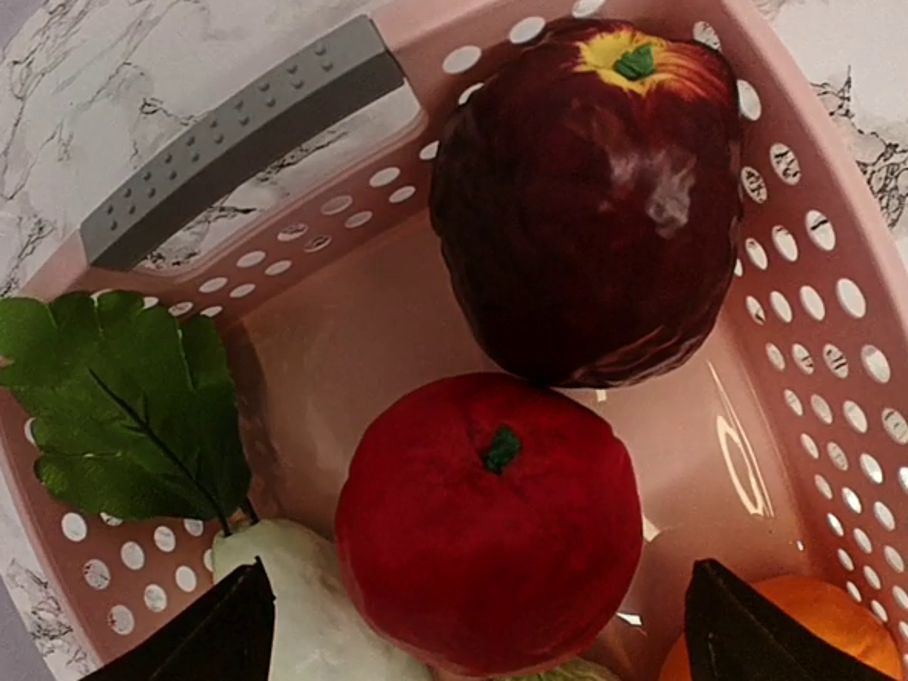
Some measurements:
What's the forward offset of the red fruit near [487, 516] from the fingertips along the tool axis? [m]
0.007 m

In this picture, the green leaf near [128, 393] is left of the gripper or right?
left

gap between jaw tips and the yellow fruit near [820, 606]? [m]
0.101 m

